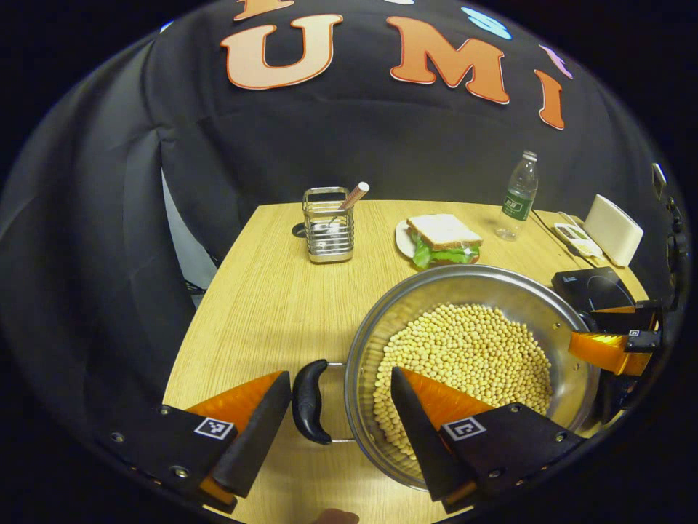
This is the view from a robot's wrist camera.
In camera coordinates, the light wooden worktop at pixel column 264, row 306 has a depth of 0.275 m.
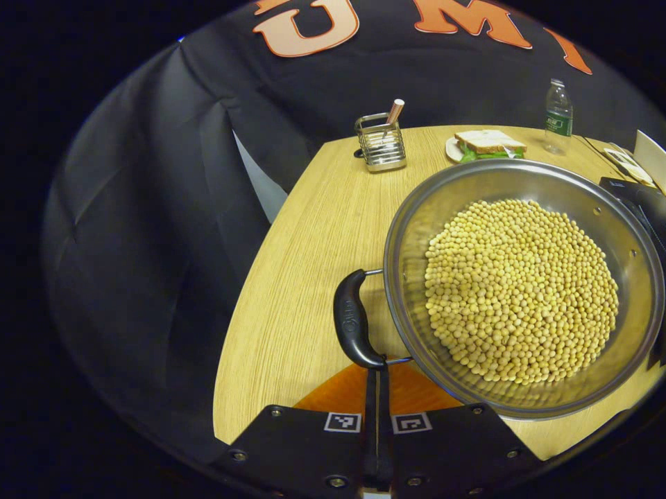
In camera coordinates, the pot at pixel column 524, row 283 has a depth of 0.136 m.
